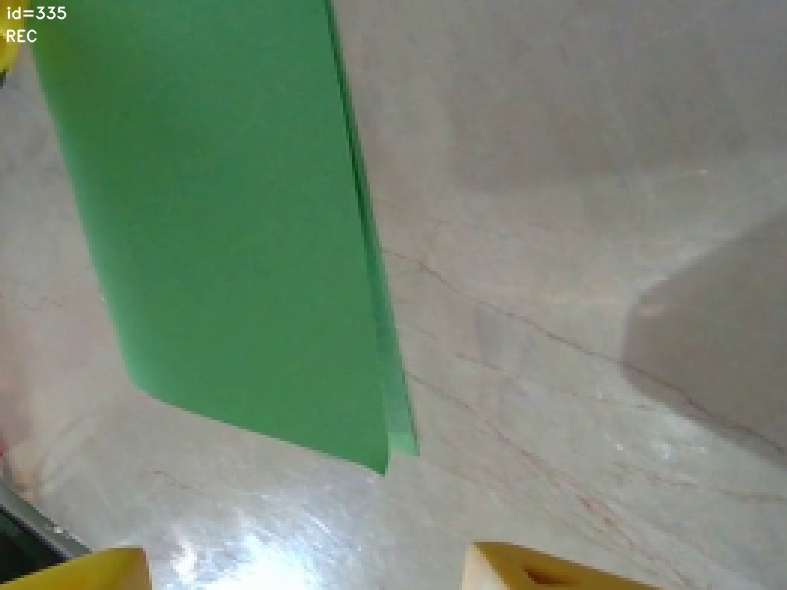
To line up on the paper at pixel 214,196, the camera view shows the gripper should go up.
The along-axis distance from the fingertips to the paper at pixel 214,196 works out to 3 inches.
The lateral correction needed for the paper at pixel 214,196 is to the left.
